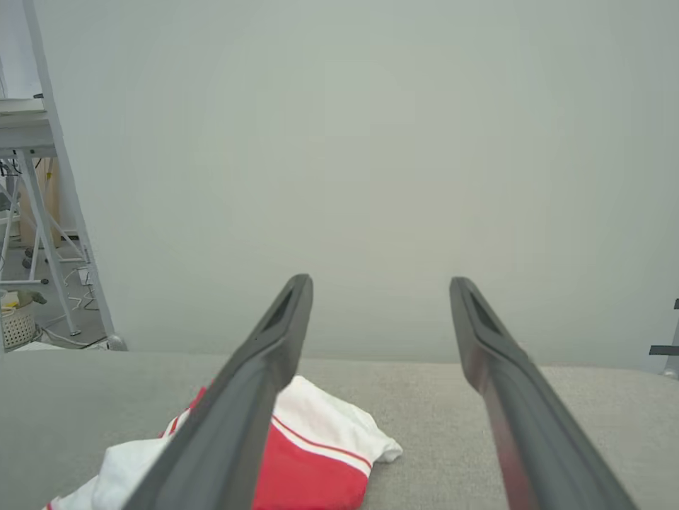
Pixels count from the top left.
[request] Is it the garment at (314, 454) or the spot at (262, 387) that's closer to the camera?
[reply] the spot at (262, 387)
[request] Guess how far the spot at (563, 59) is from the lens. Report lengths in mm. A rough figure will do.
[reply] It's about 474 millimeters away.
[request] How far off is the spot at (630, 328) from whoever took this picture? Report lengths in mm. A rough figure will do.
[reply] Roughly 573 millimeters.
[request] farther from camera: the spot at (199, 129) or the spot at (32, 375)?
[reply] I'd go with the spot at (199, 129).
